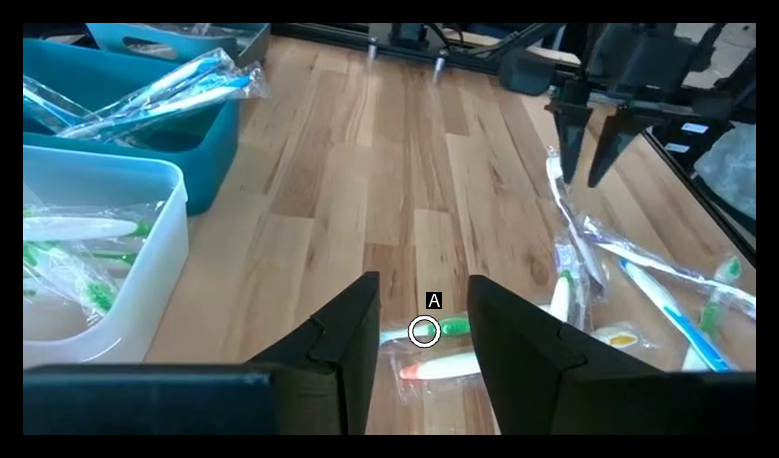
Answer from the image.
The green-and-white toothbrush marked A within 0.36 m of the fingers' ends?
Yep.
